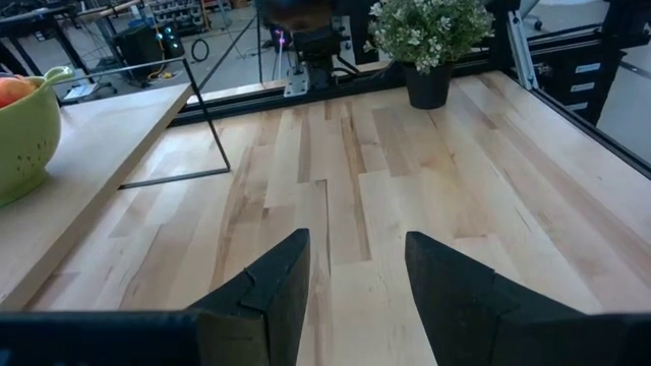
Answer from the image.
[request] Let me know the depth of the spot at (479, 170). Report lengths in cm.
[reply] It's about 42.5 centimetres away.
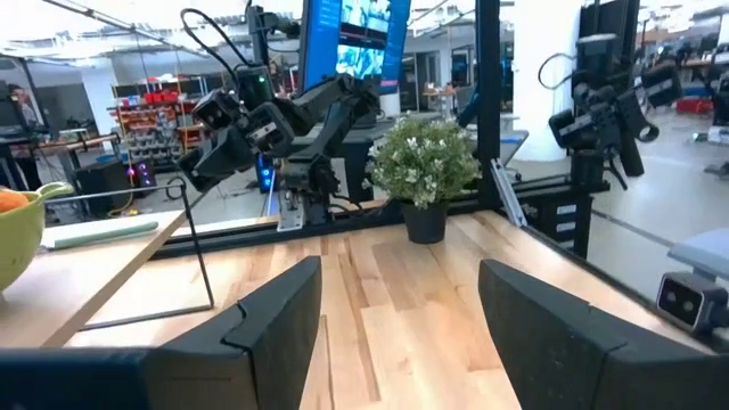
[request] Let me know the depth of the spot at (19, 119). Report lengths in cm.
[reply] It's about 362.1 centimetres away.
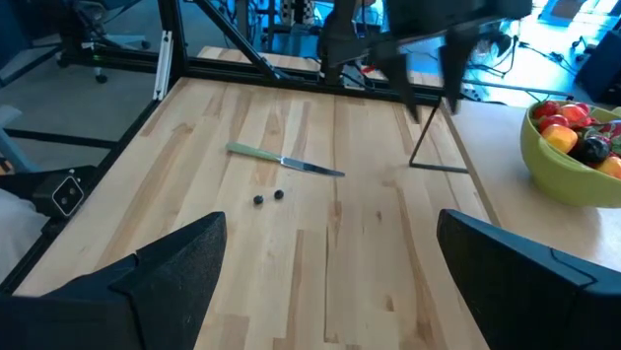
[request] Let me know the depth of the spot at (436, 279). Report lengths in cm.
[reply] It's about 43.7 centimetres away.
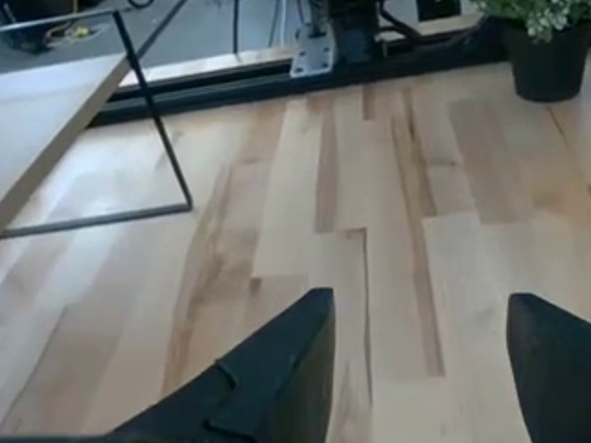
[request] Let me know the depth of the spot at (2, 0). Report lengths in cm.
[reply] It's about 395.9 centimetres away.
